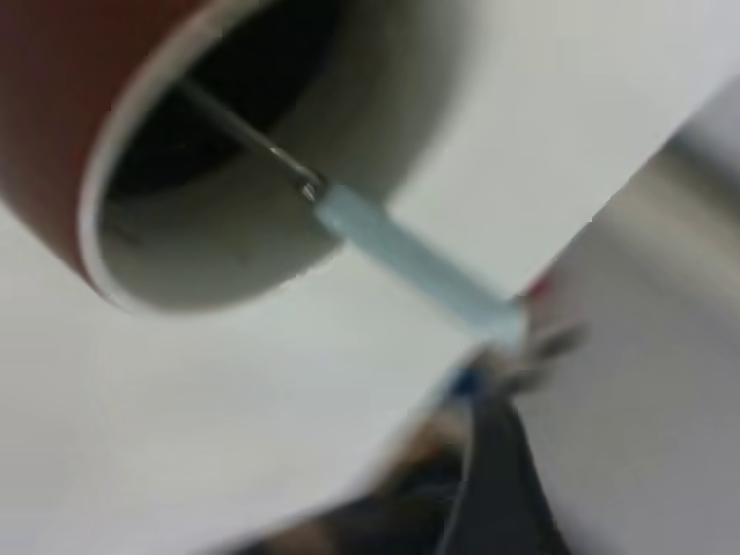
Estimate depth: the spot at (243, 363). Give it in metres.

around 0.388 metres

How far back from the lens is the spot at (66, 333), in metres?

around 0.293 metres

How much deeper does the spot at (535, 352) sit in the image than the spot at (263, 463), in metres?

around 0.799 metres

